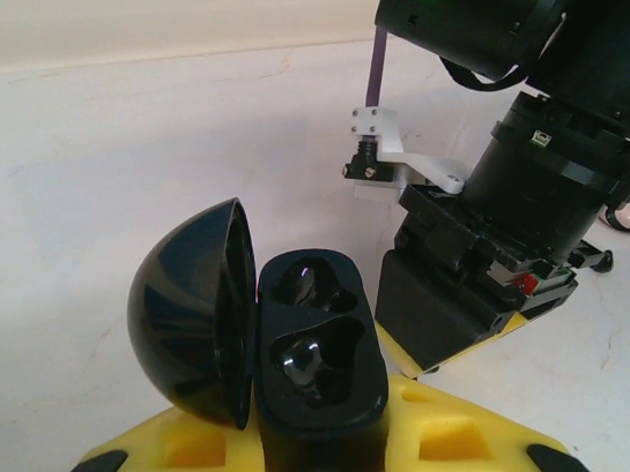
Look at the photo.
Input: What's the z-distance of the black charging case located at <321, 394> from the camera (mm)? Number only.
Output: 73
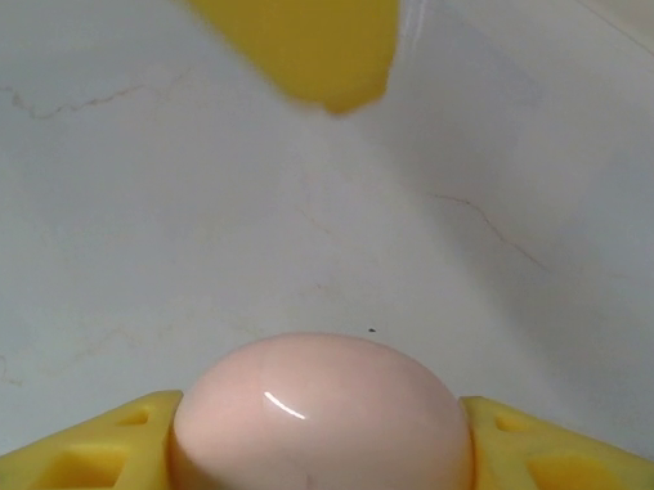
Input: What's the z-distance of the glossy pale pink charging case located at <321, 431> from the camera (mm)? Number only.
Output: 67
